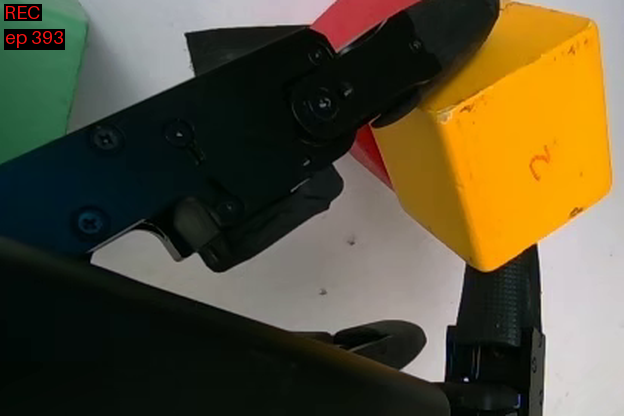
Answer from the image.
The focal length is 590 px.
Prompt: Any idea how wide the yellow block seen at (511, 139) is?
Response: 6 centimetres

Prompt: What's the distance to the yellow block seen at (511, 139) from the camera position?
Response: 13 centimetres

